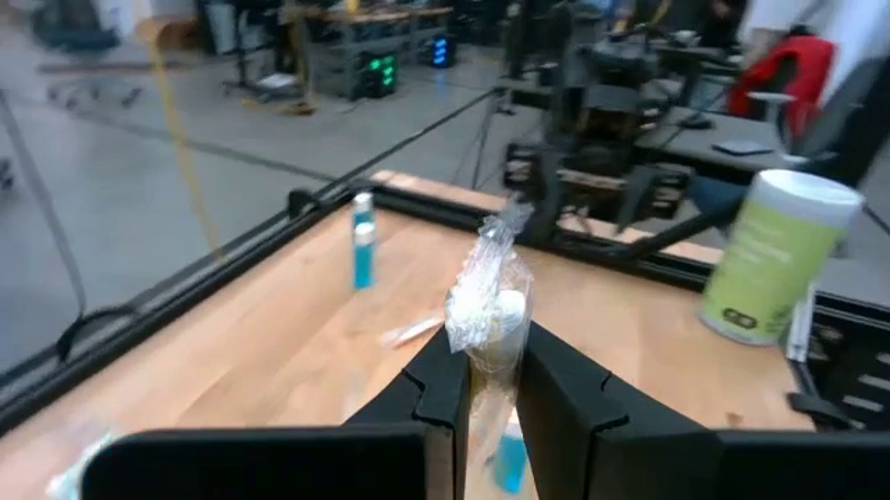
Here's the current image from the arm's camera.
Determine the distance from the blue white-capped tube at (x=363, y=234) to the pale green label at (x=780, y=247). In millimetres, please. About 516 millimetres
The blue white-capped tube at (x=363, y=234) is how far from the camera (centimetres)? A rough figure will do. About 59 centimetres
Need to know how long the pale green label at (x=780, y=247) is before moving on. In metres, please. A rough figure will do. About 0.17 metres
